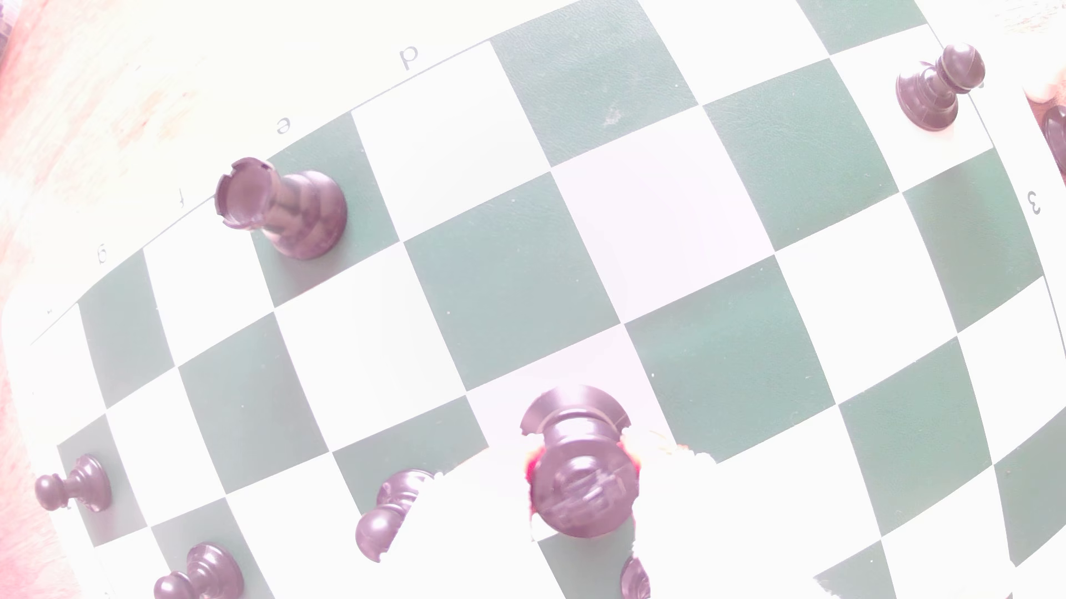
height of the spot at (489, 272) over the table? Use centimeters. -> Measured up from the table, the spot at (489, 272) is at 0 cm.
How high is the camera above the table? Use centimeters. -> The lens's height over the table is 15 cm.
